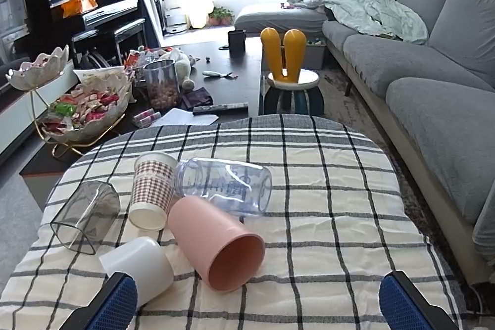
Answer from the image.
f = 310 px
With the gripper opened to 0.04 m, will the pink cup @ [219, 247] fit between the fingers? True or false? Answer: false
how big is the pink cup @ [219, 247] lengthwise
Use metres. A rough figure will do. Answer: roughly 0.12 m
How far does the camera sit from the white cup @ [139, 259] in metres? A rough figure will do. Answer: roughly 0.29 m
How far off is the patterned paper cup @ [153, 180] from the yellow-eared stool @ [287, 82] in metres? A rough figure will do. Answer: roughly 1.16 m
Along the viewing direction, how far away is the pink cup @ [219, 247] in metres? A rough figure will do. Answer: roughly 0.28 m
